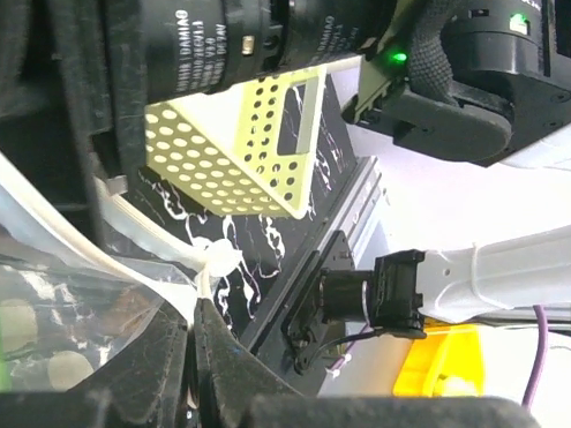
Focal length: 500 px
How far is the spot at (513, 109) from me, looking through this camera? No need to be exact. 20 cm
Is the camera more than 30 cm away from the spot at (255, 40)? (yes/no) no
The spot at (561, 316) to the spot at (434, 100), how far? No need to be exact. 74 cm
Depth estimate for the spot at (400, 110), please. No need to be exact. 20 cm
I'd like to know the distance between the spot at (255, 40) and the spot at (513, 109). No need to be exact. 10 cm
What's the straight distance from the spot at (315, 88) over to the spot at (400, 110)? No need to be exact. 29 cm
Judging by depth only, is the spot at (561, 316) nearer to the viewer than the spot at (434, 100)? (yes/no) no
